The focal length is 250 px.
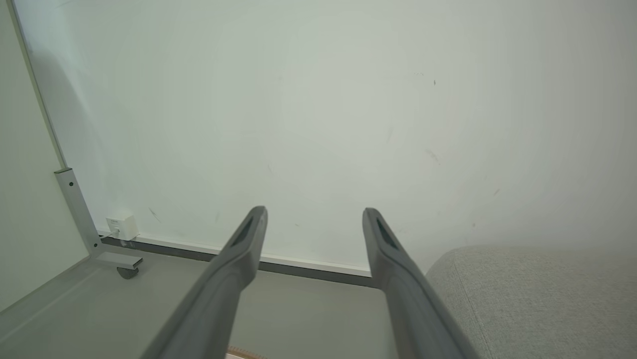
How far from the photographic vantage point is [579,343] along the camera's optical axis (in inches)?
8.84

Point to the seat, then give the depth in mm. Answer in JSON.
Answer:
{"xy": [537, 298], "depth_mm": 283}

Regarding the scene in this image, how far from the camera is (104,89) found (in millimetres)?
709

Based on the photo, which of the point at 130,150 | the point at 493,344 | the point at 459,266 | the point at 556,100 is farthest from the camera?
the point at 130,150

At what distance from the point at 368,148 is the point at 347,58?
0.687 feet

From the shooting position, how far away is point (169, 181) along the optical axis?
2.597 feet

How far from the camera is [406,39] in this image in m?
0.49

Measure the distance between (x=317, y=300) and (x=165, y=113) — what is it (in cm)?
71.2

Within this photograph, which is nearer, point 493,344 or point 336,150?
point 493,344

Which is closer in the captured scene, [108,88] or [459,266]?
[459,266]

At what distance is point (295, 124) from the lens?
62.2 centimetres

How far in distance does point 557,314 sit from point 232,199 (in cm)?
75.0

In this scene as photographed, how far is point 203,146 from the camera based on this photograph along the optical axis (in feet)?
2.33

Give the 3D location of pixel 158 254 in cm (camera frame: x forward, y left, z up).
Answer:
(94.4, 62.9, -21.7)

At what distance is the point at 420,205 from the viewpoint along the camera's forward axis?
2.078 ft

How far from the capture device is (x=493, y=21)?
0.45 metres

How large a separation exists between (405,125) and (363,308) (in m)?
0.52

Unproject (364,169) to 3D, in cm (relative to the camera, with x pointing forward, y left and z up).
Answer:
(62.8, -11.9, 7.8)
